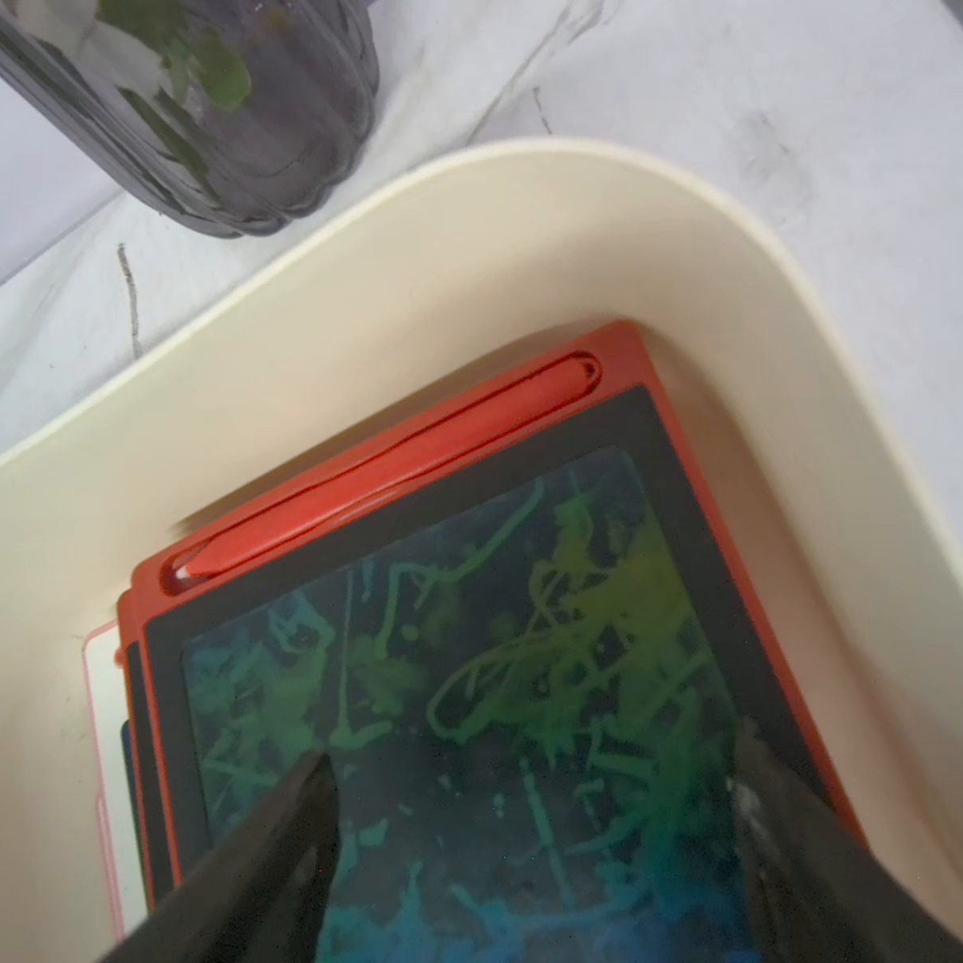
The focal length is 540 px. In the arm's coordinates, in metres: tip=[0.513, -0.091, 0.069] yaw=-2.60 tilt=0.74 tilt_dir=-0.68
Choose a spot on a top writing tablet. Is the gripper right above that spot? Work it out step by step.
Top writing tablet: at (474, 708)
Going straight down, the gripper lands at: (552, 756)
Offset right in the image ≈ -0.018 m
Offset up in the image ≈ 0.007 m
Image right, in the arm's axes = (cos(yaw), sin(yaw)) = (cos(-2.60), sin(-2.60)) = (-0.857, -0.516)
Image up, in the arm's axes = (-sin(yaw), cos(yaw)) = (0.516, -0.857)
Move = offset right * image right + offset up * image up = -0.018 * (-0.857, -0.516) + 0.007 * (0.516, -0.857) = (0.019, 0.003) m
Target = tip + move = (0.513, -0.091) + (0.019, 0.003) = (0.532, -0.088) m
Length of the move = sqrt(0.019^2 + 0.003^2) = 0.019 m
Lined up (within 0.02 m)? 0.019 < 0.02, so yes
